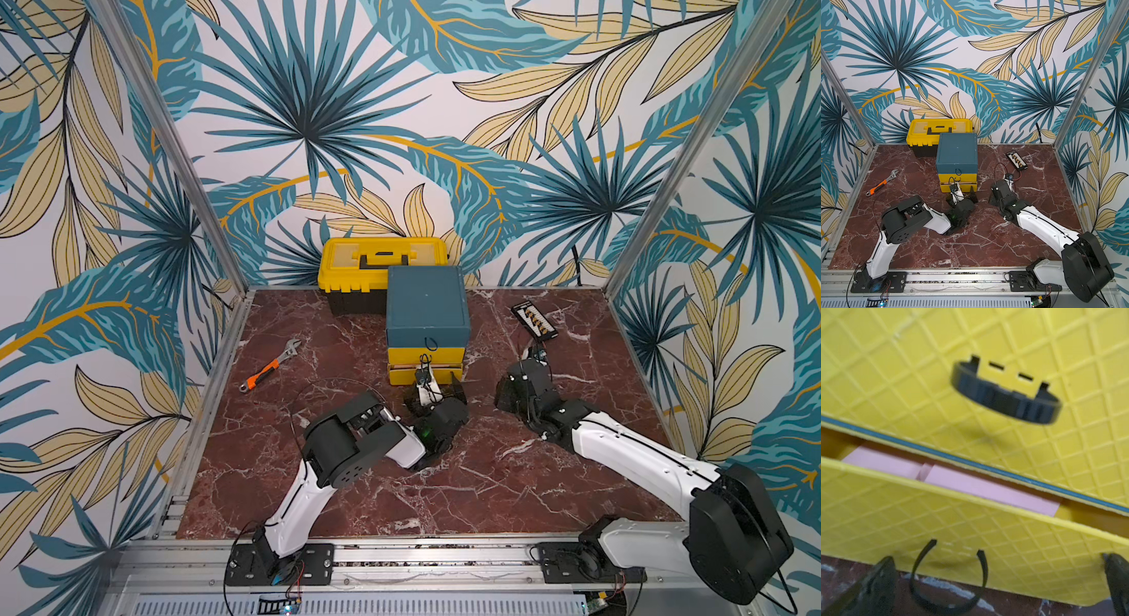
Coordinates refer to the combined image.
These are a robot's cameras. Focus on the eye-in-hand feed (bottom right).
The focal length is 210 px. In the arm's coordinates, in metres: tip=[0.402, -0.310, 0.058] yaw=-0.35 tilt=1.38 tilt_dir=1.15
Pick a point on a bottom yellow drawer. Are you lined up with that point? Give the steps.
Bottom yellow drawer: at (862, 510)
Spot straight below the gripper: (992, 574)
Offset right in the picture ≈ -0.062 m
Offset up in the picture ≈ 0.008 m
Picture right, in the arm's axes = (cos(yaw), sin(yaw)) = (cos(-0.35), sin(-0.35)) = (0.939, -0.343)
Picture up, in the arm's axes = (-sin(yaw), cos(yaw)) = (0.343, 0.939)
Move = offset right · picture right + offset up · picture up = -0.062 · (0.939, -0.343) + 0.008 · (0.343, 0.939) = (-0.055, 0.029) m
Target = tip + move = (0.402, -0.310) + (-0.055, 0.029) = (0.347, -0.281) m
Distance to move = √((-0.055)² + 0.029²) = 0.062 m
Lined up (within 0.02 m)? 0.062 ≥ 0.02, so no
